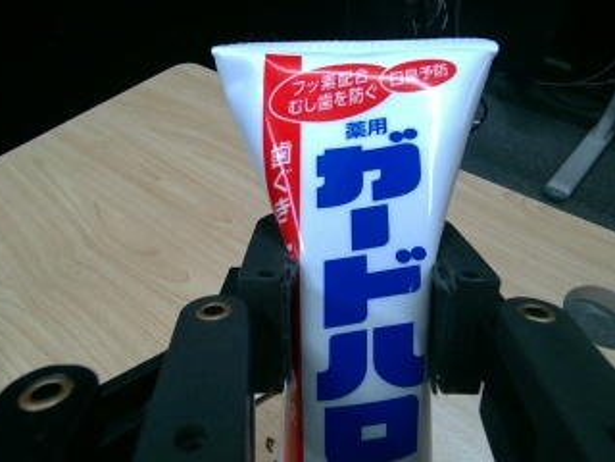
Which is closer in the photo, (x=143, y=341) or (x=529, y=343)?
(x=529, y=343)

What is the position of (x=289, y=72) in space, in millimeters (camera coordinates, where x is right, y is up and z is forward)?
(-3, 30, 80)

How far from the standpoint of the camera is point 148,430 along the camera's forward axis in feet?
0.162

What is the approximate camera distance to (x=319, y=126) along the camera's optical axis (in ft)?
0.263

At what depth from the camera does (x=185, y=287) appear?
1.043 ft

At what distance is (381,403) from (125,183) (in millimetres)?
381

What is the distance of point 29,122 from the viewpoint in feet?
2.235

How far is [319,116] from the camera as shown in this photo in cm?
8.0

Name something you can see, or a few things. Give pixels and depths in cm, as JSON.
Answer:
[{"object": "round grey cap", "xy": [604, 316], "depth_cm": 29.2}]

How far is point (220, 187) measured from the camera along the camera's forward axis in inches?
15.43

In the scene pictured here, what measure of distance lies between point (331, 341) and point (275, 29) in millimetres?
1450

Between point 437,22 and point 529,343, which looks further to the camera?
point 437,22

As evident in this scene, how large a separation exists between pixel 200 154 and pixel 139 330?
19.7 centimetres

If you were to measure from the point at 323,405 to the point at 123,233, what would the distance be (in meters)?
0.320

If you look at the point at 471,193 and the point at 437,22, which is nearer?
the point at 471,193

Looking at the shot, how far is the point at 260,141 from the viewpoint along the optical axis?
0.083 m

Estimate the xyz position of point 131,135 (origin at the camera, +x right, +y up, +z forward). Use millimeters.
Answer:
(-192, 104, 460)

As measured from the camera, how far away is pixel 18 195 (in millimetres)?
405
